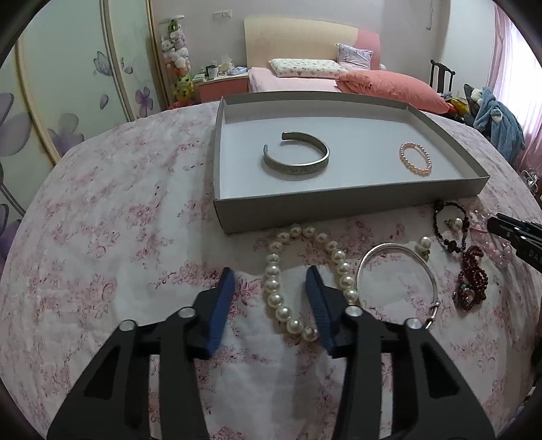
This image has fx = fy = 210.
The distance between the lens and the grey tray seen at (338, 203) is 0.139m.
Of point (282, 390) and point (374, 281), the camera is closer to point (282, 390).
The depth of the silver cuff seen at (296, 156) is 0.205m.
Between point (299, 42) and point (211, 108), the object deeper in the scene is point (299, 42).
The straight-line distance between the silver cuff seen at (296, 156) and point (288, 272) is 0.124m.
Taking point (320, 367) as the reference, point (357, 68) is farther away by 1.441m.
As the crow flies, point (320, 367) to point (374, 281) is 0.067m.
